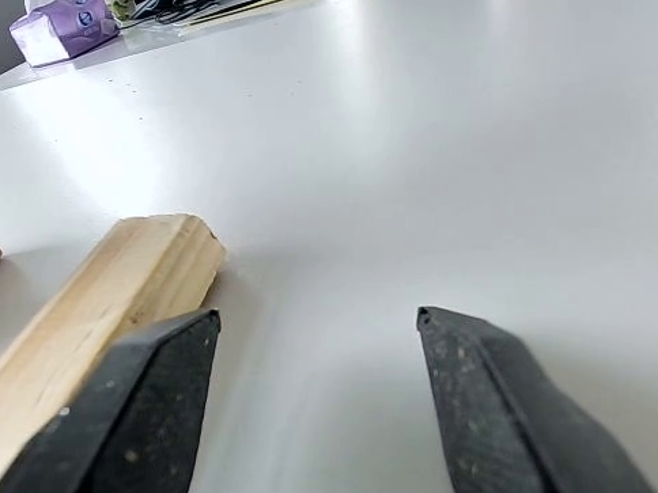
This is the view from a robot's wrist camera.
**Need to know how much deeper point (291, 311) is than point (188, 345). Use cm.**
~4.4cm

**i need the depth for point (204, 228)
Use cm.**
~14.3cm

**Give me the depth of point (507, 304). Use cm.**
~10.9cm

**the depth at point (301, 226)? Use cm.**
~16.1cm

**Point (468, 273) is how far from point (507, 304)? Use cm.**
~1.6cm

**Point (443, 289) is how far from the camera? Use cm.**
~11.9cm

